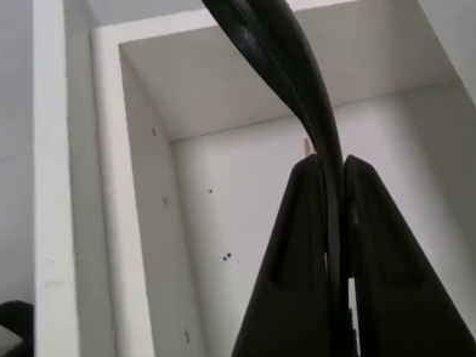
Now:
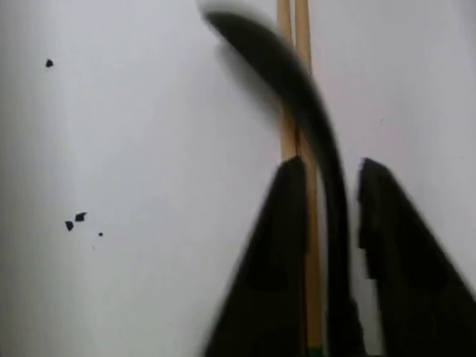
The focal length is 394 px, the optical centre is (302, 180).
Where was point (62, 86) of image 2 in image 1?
[217, 200]
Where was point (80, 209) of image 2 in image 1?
[228, 251]
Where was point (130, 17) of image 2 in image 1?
[243, 168]
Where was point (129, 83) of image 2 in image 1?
[245, 195]
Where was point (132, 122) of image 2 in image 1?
[248, 212]
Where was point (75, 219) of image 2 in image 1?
[227, 255]
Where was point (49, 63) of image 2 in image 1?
[210, 191]
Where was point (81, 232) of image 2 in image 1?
[230, 262]
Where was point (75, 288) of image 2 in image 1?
[229, 286]
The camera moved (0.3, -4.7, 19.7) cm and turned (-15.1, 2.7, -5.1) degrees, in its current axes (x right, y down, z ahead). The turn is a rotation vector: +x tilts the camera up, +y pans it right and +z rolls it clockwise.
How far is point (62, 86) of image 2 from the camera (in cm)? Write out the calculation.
In image 1: (217, 200)
Lens distortion: small
With the camera's turn undone = (217, 200) rotated by (15.1, -2.7, 5.1) degrees = (198, 86)
Shift in x = 198 - 62 = 136 px
Pixels from centre = 198 - 302 = -104 px
Depth = (focal length * move right - pixels from centre * move ahead) / shift = (394 * 0.3 - (-104) * 19.7) / 136 = (118.2 - (-2048.8)) / 136 = 2167 / 136 = 15.9 cm
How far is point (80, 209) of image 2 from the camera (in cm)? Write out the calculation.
In image 1: (228, 251)
Lens distortion: small
With the camera's turn undone = (228, 251) rotated by (15.1, -2.7, 5.1) degrees = (208, 139)
Shift in x = 208 - 80 = 128 px
Pixels from centre = 208 - 302 = -94 px
Depth = (focal length * move right - pixels from centre * move ahead) / shift = (394 * 0.3 - (-94) * 19.7) / 128 = (118.2 - (-1851.8)) / 128 = 1970 / 128 = 15.4 cm
